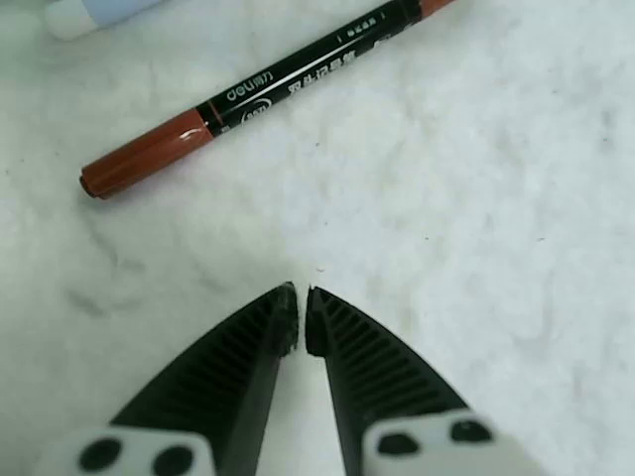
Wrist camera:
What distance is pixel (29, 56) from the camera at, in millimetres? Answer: The depth is 159 millimetres.
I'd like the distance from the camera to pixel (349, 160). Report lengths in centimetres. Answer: Maybe 16.9 centimetres.
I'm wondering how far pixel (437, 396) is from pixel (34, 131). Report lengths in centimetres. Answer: About 15.6 centimetres, straight-line.
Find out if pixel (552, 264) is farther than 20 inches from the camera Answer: No.
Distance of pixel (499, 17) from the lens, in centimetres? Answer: About 18.2 centimetres from the camera.
